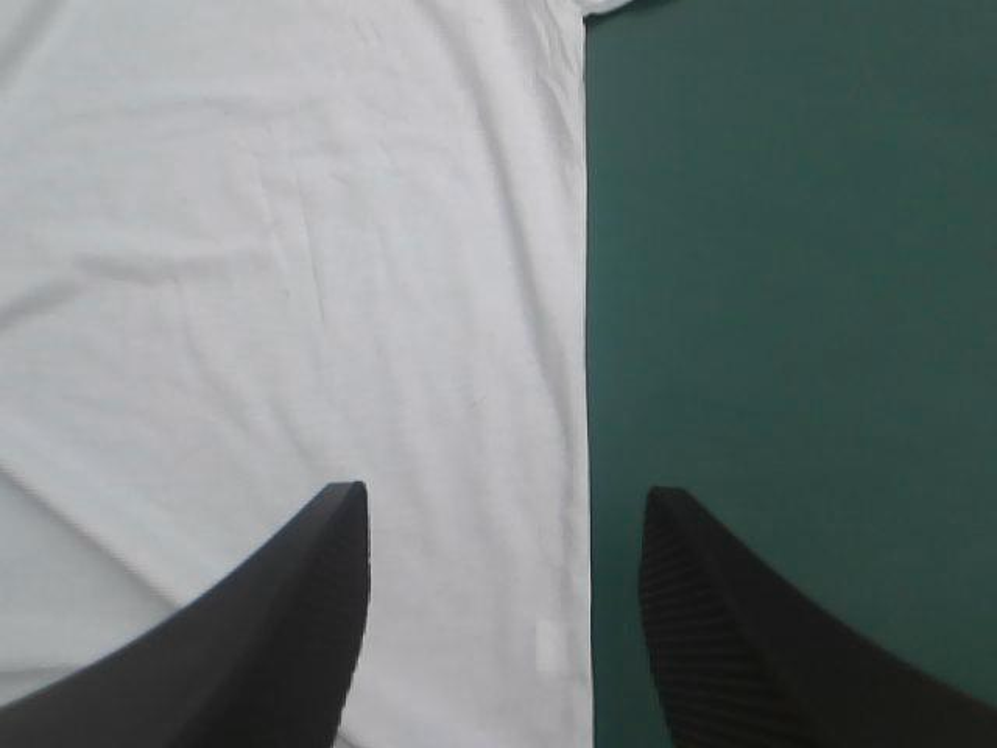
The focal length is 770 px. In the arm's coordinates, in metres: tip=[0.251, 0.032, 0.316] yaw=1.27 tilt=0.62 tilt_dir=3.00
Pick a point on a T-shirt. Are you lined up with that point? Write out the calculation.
T-shirt: at (292, 218)
Going straight down, the gripper lands at: (554, 536)
Gap right in the image ≈ -0.132 m
Gap up in the image ≈ 0.154 m
Image right, in the arm's axes = (cos(yaw), sin(yaw)) = (cos(1.27), sin(1.27)) = (0.296, 0.955)
Image up, in the arm's axes = (-sin(yaw), cos(yaw)) = (-0.955, 0.296)
Move = gap right × image right + gap up × image up = -0.132 × (0.296, 0.955) + 0.154 × (-0.955, 0.296) = (-0.186, -0.080) m
New position = tip + move = (0.251, 0.032) + (-0.186, -0.080) = (0.065, -0.048) m
Length of the move = √((-0.186)² + (-0.080)²) = 0.202 m
Lined up (within 0.02 m)? 0.202 ≥ 0.02, so no
